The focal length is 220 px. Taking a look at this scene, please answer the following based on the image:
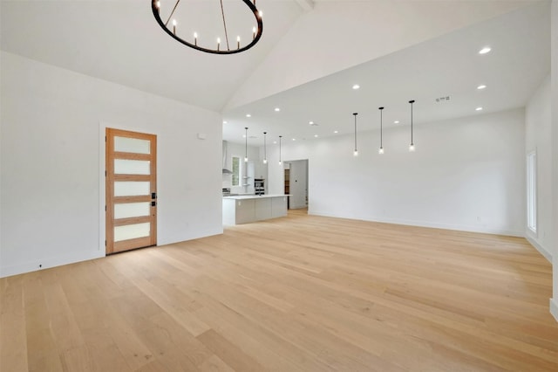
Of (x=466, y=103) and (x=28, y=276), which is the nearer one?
(x=28, y=276)

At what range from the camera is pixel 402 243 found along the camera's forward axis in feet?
16.0

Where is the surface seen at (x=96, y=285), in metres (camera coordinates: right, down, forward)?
(-2.42, 1.31, 2.88)

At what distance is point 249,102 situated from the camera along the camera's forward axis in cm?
512

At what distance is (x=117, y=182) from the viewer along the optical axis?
13.8 ft

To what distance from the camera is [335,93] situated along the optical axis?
457 centimetres

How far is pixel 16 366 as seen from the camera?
5.21ft

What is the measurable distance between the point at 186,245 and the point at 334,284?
331 centimetres

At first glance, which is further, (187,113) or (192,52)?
(187,113)

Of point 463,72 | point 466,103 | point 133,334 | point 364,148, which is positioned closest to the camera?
point 133,334

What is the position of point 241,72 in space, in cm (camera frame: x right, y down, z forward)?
(-84, -253, 485)

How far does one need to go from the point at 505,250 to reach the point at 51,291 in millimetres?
7556

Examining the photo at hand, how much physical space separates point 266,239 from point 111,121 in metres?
3.92

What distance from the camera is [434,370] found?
1534 mm

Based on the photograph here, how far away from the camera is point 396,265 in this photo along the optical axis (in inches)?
140

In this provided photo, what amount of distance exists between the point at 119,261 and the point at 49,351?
7.38 feet

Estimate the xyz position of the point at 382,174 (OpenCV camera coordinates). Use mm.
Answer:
(3617, -412, 7633)

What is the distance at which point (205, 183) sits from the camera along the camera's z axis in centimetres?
557

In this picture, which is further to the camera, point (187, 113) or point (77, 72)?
point (187, 113)

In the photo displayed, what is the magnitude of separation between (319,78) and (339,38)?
655 millimetres

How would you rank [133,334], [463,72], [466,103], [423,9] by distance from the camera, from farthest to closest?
[466,103] > [463,72] > [423,9] > [133,334]

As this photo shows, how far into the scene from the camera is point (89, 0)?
9.93 feet

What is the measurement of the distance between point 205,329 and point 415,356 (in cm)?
174
